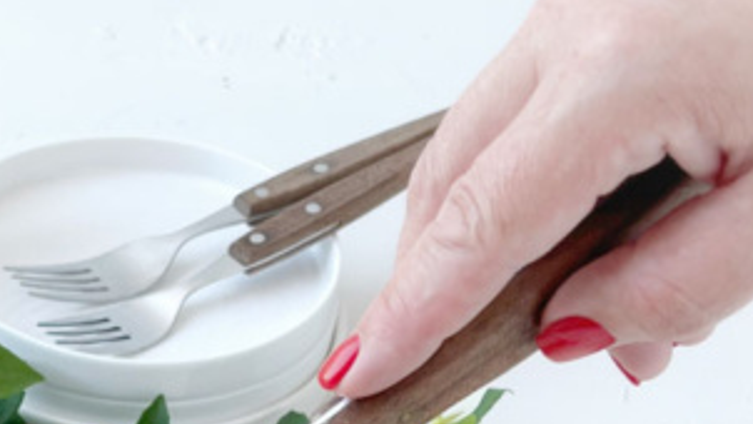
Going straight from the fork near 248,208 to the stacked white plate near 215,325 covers 4.6 centimetres.
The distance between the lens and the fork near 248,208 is 96.8 centimetres.
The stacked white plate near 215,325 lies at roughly 95.2 centimetres from the camera.
